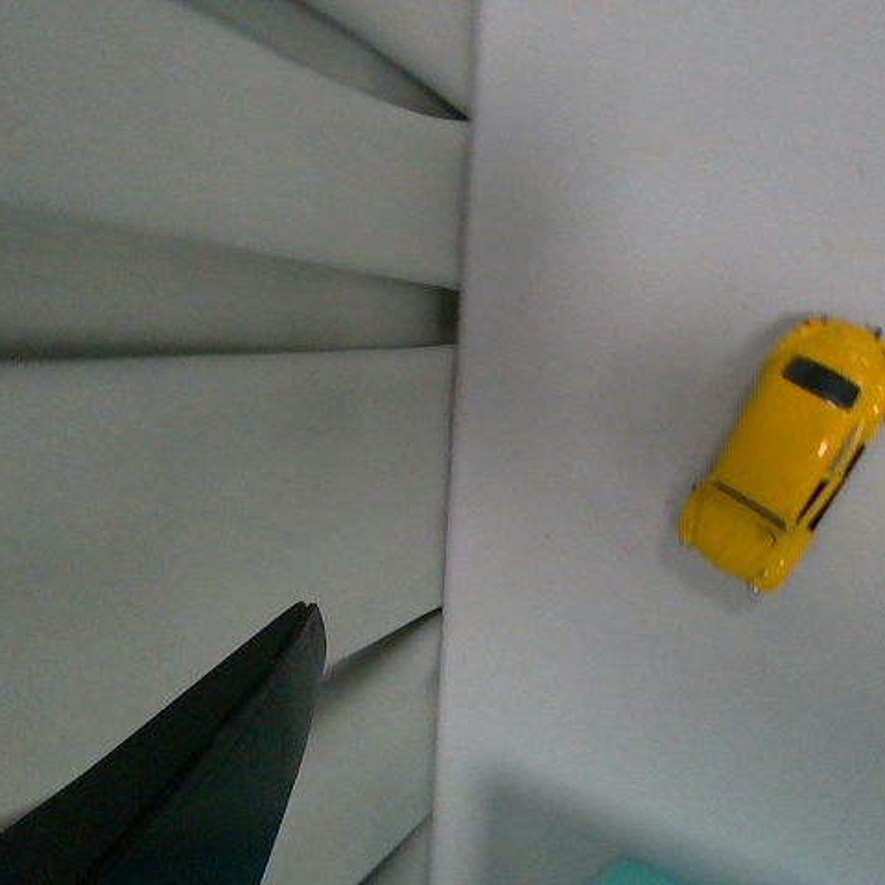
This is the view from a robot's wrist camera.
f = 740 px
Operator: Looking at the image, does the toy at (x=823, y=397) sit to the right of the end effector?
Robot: yes
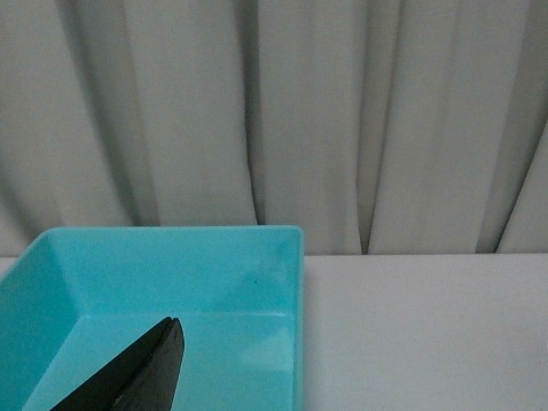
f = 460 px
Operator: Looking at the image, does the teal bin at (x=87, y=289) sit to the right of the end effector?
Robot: no
